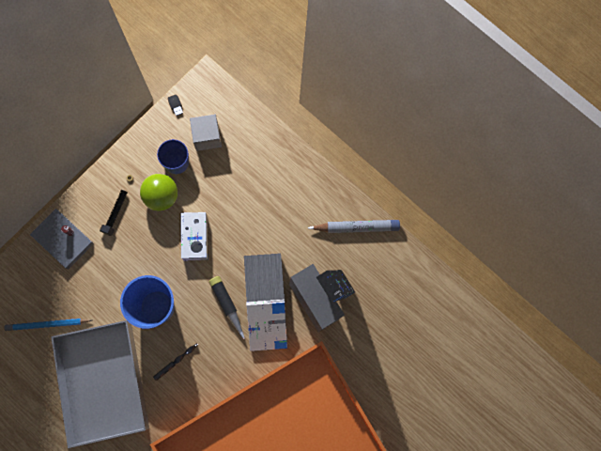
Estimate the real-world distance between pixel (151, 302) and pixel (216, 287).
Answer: 4 inches.
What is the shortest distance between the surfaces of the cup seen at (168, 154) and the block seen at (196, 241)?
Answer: 3 inches.
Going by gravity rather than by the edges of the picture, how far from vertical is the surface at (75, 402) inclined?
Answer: 90 degrees.
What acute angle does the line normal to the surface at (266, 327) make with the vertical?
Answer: 25 degrees.
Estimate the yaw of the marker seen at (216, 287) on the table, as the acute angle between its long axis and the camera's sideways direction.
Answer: 62 degrees.
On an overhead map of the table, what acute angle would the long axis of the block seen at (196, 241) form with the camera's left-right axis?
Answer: 88 degrees.
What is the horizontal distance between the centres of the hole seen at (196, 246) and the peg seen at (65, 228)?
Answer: 8 inches.
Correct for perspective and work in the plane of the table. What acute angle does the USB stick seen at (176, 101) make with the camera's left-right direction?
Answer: 67 degrees.
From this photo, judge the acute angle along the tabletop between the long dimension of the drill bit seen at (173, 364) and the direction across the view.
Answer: 40 degrees.
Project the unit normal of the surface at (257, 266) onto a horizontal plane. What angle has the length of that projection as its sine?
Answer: 0 degrees.
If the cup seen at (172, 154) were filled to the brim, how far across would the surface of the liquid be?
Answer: 2 inches.
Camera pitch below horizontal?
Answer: 78 degrees.
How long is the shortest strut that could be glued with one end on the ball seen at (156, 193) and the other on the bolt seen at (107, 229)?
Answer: 1 inch.
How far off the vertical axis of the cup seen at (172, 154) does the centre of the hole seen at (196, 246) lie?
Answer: 6 inches.
